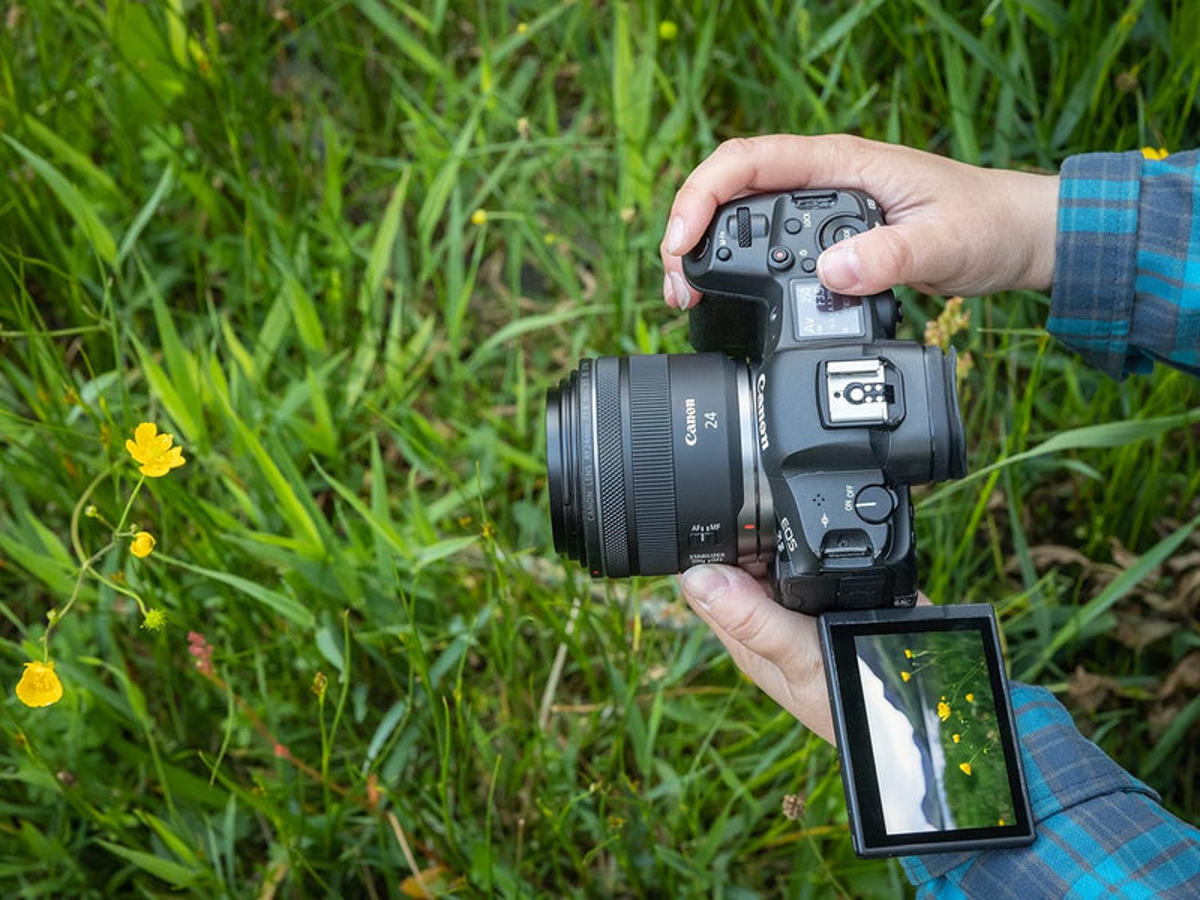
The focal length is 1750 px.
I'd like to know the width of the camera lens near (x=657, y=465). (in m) That'd be about 0.086 metres.
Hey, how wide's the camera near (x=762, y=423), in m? 0.137 metres or so.
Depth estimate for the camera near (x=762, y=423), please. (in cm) It's roughly 57.4 centimetres from the lens.
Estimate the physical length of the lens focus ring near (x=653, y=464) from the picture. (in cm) That's around 7.3 centimetres.
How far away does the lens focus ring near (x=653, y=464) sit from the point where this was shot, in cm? Estimated at 58.8 centimetres.
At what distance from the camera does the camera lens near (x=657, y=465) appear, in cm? I'd estimate 58.8 centimetres.
